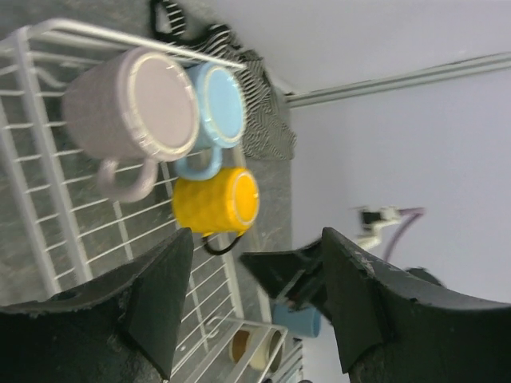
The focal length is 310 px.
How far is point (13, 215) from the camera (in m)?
0.280
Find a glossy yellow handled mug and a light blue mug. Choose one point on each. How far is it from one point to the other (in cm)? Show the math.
Glossy yellow handled mug: pixel (219, 203), depth ~ 37.3 cm
Light blue mug: pixel (220, 99), depth ~ 36.6 cm
Gap across the image ~ 12.3 cm
Depth gap = 37.3 - 36.6 = 0.7 cm
Straight-line distance = sqrt(gap across the image**2 + depth gap**2) = sqrt(12.3**2 + 0.7**2) = 12.3 cm
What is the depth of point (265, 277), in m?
0.382
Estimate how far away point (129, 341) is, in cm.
7.5
